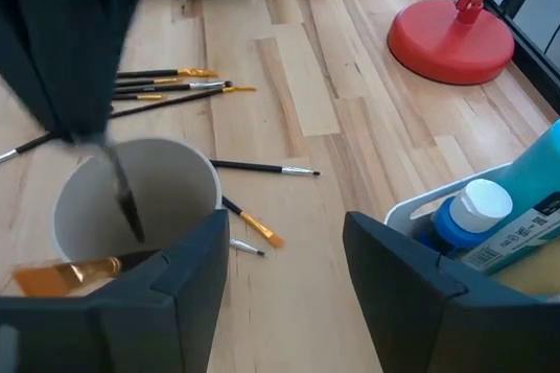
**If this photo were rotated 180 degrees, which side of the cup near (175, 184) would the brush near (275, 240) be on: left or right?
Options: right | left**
left

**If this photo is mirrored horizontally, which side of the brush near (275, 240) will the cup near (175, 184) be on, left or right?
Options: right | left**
right

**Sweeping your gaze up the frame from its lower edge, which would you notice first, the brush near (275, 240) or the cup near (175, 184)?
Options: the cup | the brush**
the brush

